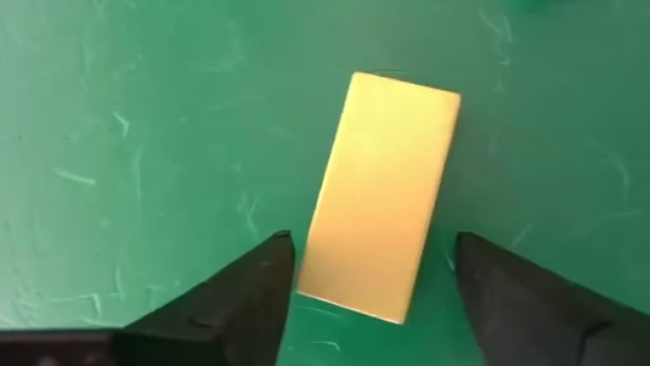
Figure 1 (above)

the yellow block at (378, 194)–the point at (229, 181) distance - 48 mm
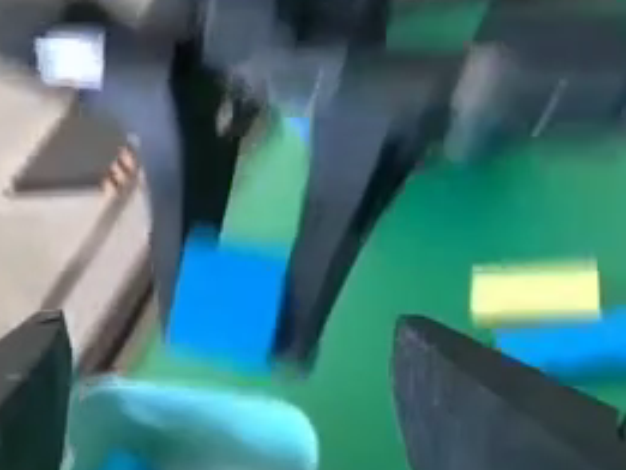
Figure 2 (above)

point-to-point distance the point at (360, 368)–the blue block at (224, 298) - 241 mm
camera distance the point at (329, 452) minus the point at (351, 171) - 205 mm
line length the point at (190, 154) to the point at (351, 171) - 47 mm
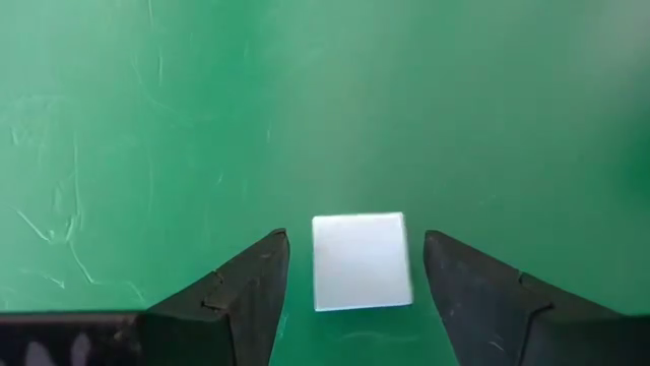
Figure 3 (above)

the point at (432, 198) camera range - 129 mm
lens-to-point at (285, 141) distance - 132 mm
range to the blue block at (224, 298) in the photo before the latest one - 210 mm
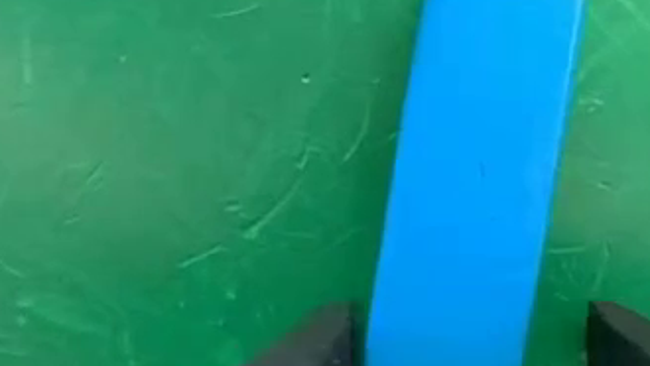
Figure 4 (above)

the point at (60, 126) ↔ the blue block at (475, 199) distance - 75 mm
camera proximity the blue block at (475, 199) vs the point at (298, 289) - the blue block at (475, 199)
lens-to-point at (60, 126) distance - 122 mm
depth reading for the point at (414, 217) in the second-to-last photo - 126 mm
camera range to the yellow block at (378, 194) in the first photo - 91 mm
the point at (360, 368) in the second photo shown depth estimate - 440 mm
